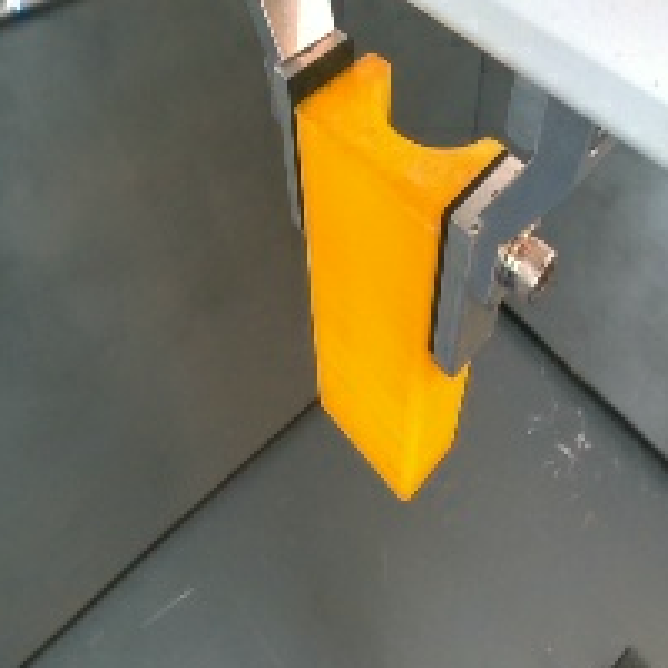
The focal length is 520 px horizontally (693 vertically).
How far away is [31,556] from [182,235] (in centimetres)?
14.8

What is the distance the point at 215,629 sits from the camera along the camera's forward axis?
0.28 metres

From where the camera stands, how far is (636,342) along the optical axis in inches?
13.59

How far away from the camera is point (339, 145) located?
0.13 m

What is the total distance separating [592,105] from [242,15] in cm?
28.6

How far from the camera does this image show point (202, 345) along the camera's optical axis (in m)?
0.31

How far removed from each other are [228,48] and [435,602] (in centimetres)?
27.1

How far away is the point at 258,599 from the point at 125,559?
0.249 ft

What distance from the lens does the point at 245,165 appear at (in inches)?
12.62

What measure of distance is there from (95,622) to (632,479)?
0.34m

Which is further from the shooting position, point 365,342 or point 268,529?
point 268,529

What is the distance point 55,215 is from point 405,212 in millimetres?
220

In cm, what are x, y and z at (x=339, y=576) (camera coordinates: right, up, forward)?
(0.3, -10.6, 30.0)

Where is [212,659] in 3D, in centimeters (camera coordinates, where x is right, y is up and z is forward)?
(-6.5, -13.1, 27.6)

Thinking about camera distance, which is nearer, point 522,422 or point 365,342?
point 365,342

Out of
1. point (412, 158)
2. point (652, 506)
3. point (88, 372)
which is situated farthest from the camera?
point (652, 506)

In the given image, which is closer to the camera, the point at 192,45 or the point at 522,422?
the point at 192,45

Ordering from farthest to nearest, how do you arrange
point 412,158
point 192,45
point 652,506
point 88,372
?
point 652,506 → point 192,45 → point 88,372 → point 412,158

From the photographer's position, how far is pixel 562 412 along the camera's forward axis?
0.36 meters

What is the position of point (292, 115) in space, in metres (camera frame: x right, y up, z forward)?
(-0.010, 0.041, 0.133)

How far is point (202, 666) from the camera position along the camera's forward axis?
10.80 inches

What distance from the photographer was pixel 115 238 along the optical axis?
0.934ft

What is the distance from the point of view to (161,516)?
11.79 inches
